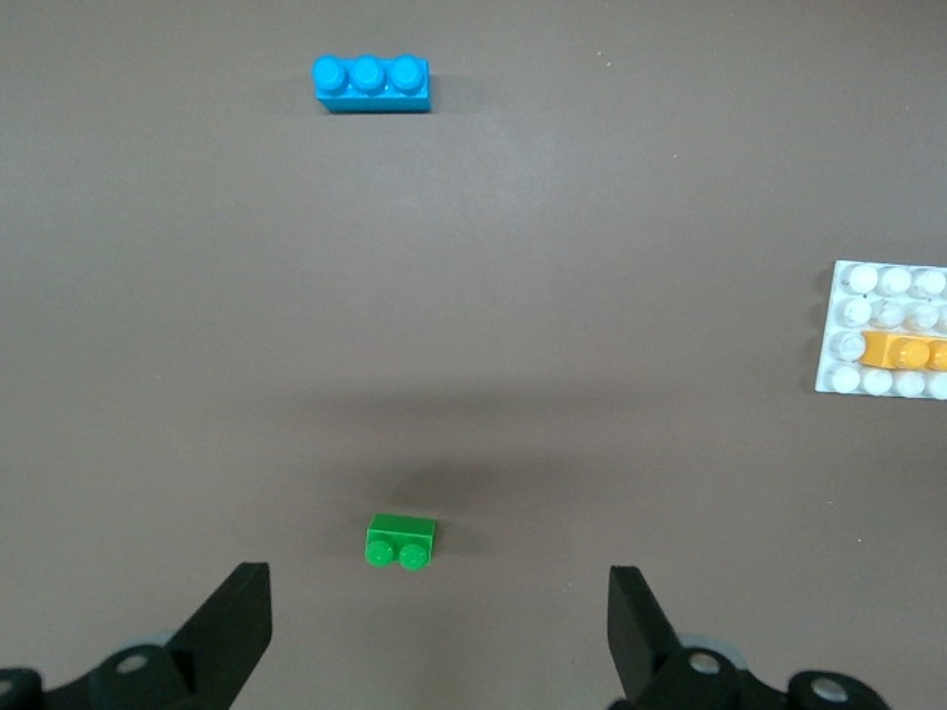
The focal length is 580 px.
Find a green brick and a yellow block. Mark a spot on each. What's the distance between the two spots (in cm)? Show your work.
Green brick: at (403, 539), depth ≈ 54.0 cm
Yellow block: at (892, 351), depth ≈ 52.7 cm
Gap across the image ≈ 48.8 cm
Depth gap = 54.0 - 52.7 = 1.3 cm
Straight-line distance = √(gap across the image² + depth gap²) = √(48.8² + 1.3²) = 48.8 cm
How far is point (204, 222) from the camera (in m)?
0.531
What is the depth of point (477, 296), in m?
0.544
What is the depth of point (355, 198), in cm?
52.9
